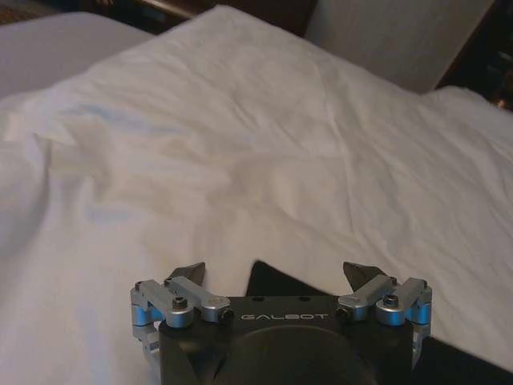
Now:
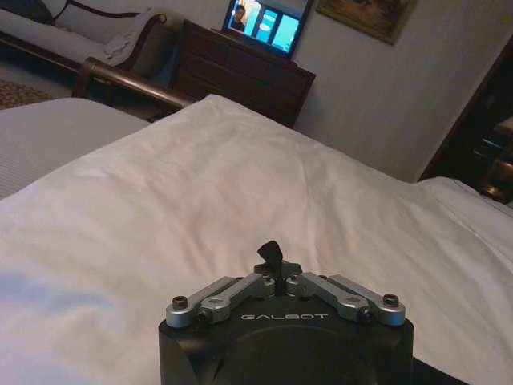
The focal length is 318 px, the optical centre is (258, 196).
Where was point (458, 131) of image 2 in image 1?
[473, 45]
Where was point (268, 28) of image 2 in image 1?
out of view
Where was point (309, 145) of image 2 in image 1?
[321, 54]
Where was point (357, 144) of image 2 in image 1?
[365, 64]
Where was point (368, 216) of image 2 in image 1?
[379, 108]
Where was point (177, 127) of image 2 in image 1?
[197, 31]
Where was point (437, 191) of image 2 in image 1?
[445, 100]
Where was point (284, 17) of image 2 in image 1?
out of view
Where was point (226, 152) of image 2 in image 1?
[246, 52]
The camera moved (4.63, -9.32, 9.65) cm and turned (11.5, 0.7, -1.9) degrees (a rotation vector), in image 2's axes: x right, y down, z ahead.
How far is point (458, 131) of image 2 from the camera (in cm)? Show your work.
Same point in image 1: (473, 45)
Lens distortion: small
Without the rotation = (473, 45) rotated by (-11.5, -0.7, 1.9) degrees = (457, 125)
Parallax in y = 125 − 131 = -6 px, too small to triangulate
Depth ≈ 312.5 cm
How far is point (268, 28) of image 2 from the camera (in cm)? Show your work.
Same point in image 1: out of view, so can't triangulate
Depth ≈ 292.7 cm
